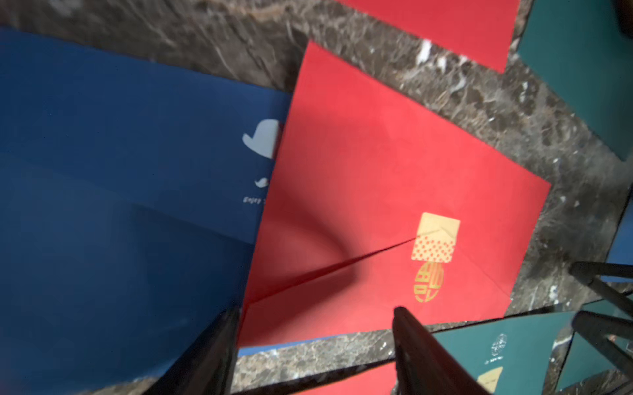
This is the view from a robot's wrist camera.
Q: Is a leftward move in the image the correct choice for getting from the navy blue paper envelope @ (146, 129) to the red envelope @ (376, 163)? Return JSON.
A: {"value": "no"}
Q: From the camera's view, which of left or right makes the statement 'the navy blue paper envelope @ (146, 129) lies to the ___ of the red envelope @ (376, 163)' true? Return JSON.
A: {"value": "left"}
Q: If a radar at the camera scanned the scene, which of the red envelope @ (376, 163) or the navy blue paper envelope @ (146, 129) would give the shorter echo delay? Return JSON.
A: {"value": "the navy blue paper envelope"}
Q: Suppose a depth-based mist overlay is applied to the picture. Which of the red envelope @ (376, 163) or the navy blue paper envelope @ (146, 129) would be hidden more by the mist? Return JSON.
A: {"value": "the red envelope"}
